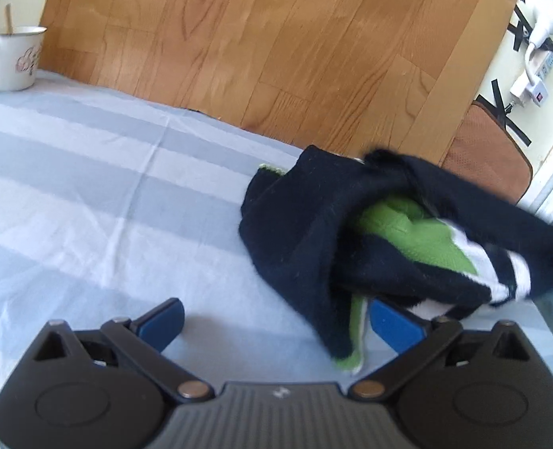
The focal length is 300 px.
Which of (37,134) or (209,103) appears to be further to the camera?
(209,103)

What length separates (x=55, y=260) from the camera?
134 millimetres

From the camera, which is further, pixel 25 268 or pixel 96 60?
pixel 96 60

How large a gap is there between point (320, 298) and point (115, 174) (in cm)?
18.5

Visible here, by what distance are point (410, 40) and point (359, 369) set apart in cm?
46.2

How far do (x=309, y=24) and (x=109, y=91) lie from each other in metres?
0.306

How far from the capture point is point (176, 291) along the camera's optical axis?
161 mm

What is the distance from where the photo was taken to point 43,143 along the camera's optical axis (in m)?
0.203

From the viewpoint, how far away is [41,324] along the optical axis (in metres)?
0.105

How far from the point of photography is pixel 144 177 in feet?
0.749

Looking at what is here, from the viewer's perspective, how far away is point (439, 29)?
0.354 m

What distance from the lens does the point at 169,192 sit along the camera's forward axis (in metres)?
0.228

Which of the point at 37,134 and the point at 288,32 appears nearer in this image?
the point at 37,134

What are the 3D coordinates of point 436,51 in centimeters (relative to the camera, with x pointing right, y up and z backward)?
(26.1, 28.8, -37.7)

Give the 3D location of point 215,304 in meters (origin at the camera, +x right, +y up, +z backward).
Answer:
(-0.035, -0.046, -0.166)

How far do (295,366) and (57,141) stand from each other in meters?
0.273

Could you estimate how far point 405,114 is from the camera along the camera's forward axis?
445mm

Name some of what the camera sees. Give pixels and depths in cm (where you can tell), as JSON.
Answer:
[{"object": "garment", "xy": [313, 228]}, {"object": "desk", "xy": [74, 181], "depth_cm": 18.8}]
